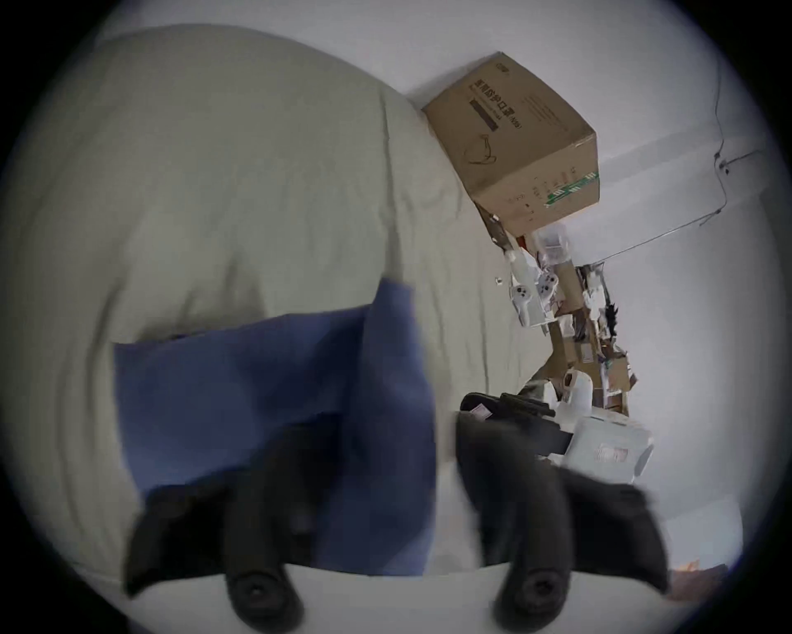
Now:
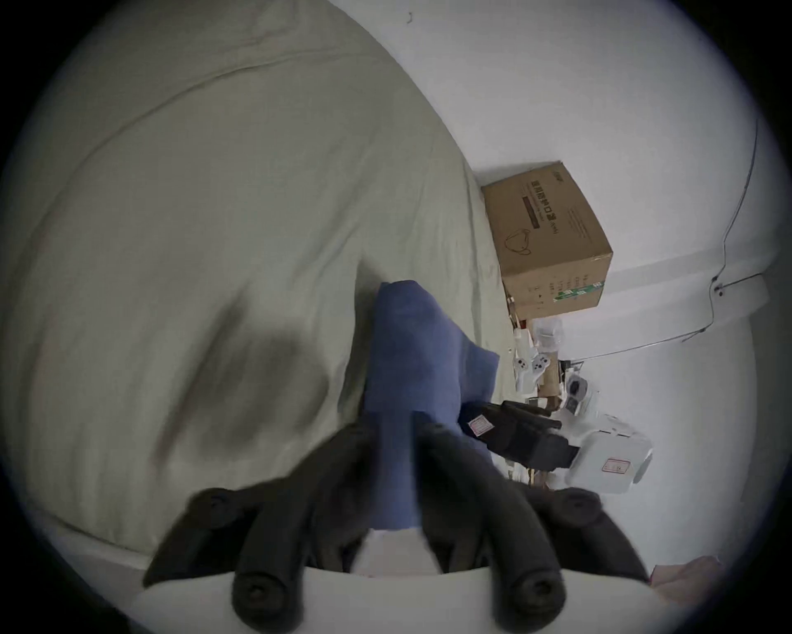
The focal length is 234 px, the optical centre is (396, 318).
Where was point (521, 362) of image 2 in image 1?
[521, 289]
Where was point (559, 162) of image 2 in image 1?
[499, 53]
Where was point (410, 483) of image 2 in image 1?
moved
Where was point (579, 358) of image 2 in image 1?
[598, 259]
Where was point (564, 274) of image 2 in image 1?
[544, 173]
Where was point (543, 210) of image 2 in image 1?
[497, 107]
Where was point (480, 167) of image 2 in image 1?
[413, 87]
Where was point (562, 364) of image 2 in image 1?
[581, 270]
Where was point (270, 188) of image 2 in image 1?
out of view
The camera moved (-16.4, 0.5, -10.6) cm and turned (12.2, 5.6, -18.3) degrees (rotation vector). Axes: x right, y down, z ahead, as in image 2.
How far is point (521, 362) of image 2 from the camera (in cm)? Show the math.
Match in image 1: (521, 289)
Lens distortion: too large to triangulate
Estimated depth ≈ 80.0 cm
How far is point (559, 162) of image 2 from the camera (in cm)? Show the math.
Match in image 1: (499, 53)
Lens distortion: too large to triangulate
Estimated depth ≈ 85.2 cm
